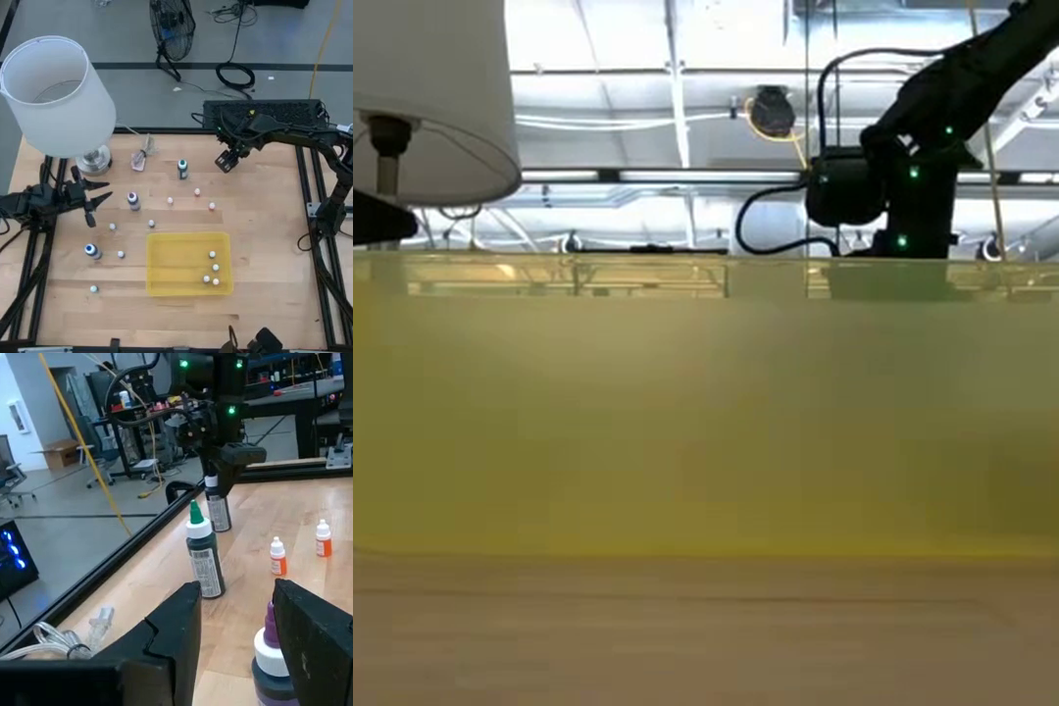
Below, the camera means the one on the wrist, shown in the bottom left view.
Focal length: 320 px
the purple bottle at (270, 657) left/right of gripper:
Right
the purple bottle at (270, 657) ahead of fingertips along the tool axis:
7 centimeters
